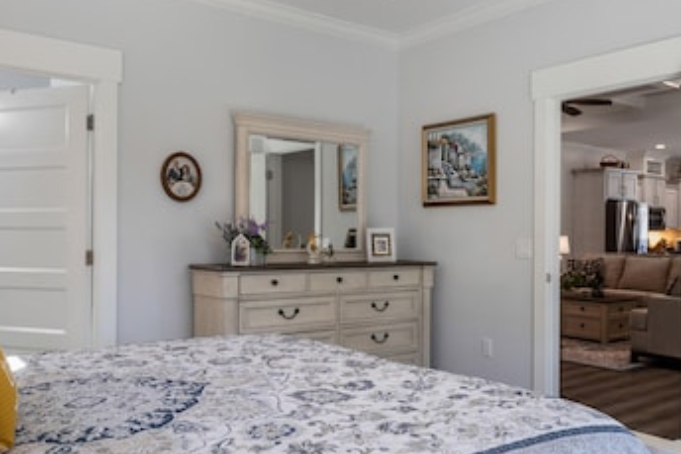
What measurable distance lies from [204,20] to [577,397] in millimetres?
3525

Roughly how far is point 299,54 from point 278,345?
262cm

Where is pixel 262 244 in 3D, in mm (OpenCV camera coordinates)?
(-483, 109, 4170)

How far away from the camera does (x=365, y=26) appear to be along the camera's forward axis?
184 inches

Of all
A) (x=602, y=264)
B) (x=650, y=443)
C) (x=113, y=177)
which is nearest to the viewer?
(x=650, y=443)

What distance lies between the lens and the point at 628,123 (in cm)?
780

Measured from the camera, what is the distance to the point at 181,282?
13.1 ft

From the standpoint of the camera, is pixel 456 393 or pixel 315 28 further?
pixel 315 28

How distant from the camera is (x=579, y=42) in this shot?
144 inches

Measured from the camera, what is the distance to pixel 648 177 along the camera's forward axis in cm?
993

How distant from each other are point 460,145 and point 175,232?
195 cm

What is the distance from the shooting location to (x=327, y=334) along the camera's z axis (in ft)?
13.4

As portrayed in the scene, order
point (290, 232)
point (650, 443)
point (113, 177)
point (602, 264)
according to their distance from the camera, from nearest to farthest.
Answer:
point (650, 443) < point (113, 177) < point (290, 232) < point (602, 264)

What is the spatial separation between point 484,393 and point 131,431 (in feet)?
2.74

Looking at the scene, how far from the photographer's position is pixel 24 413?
1603mm

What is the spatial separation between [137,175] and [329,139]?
4.42 feet

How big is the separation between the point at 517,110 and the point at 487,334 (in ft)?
4.83

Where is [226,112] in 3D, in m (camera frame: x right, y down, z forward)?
(-0.71, -0.73, 4.17)

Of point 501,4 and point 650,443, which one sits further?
point 501,4

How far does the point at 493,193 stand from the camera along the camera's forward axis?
421cm

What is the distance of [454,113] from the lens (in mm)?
4488

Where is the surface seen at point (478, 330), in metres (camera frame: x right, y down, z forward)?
(0.93, 0.69, 4.34)

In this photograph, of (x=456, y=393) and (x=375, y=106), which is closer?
(x=456, y=393)
